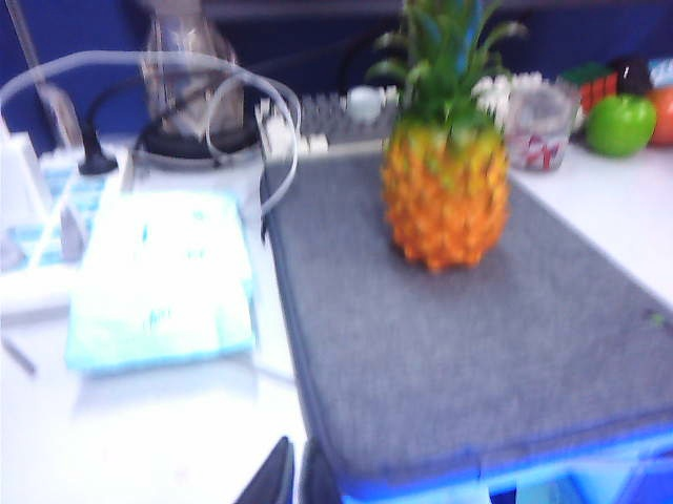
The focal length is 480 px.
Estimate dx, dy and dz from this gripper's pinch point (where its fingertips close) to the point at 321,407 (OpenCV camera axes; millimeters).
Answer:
(-4, 49, 172)

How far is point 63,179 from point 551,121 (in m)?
0.539

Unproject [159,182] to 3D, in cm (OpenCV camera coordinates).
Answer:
(-22.2, -8.5, 57.2)

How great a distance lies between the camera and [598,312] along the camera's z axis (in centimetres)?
34.3

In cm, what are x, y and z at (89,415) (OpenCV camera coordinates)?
(-15.8, 10.0, 29.6)

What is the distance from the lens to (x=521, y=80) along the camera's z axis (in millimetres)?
720

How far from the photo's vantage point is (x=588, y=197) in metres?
0.538

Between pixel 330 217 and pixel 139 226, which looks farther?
pixel 330 217

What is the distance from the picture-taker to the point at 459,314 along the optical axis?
33.8 cm

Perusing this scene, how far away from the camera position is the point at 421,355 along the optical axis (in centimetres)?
30.2

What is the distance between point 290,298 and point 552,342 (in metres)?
0.183

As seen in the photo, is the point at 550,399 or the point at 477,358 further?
the point at 477,358

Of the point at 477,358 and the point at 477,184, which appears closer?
the point at 477,358

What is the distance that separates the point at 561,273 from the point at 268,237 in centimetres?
26.1

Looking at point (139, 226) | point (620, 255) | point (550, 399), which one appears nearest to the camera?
point (550, 399)

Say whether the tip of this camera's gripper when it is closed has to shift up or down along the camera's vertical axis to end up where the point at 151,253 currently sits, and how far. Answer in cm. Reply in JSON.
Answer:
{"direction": "up", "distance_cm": 3.8}

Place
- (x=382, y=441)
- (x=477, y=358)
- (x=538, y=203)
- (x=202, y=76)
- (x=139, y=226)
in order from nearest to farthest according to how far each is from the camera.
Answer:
(x=382, y=441)
(x=477, y=358)
(x=139, y=226)
(x=538, y=203)
(x=202, y=76)

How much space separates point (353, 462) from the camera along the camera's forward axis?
0.778 ft

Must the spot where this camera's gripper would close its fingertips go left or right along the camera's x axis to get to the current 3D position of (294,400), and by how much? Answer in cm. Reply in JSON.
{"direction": "left", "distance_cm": 2.3}

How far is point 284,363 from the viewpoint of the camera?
0.330m

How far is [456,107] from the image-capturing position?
333mm

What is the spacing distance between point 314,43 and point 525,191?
375 millimetres

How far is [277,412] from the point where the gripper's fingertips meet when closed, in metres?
0.213

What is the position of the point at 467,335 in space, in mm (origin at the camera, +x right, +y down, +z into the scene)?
(82, 55, 320)

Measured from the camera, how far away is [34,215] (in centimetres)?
42.6

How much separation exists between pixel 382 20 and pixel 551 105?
0.275 metres

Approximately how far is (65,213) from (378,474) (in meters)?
0.298
